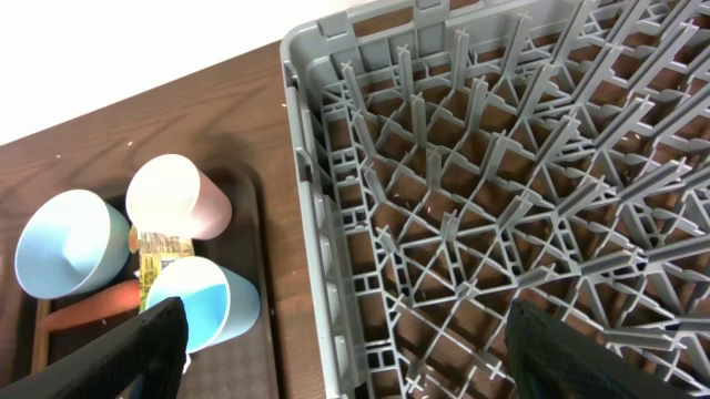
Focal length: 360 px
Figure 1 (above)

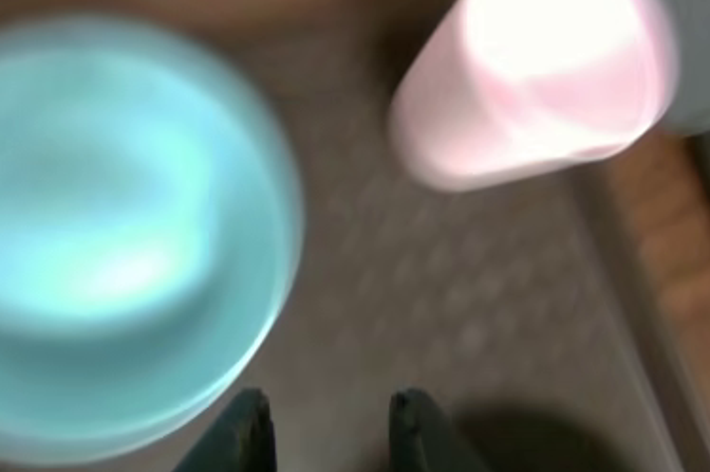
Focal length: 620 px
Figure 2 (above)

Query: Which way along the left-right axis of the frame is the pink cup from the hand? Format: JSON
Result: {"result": "right"}
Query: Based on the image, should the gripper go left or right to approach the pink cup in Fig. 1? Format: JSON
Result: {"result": "left"}
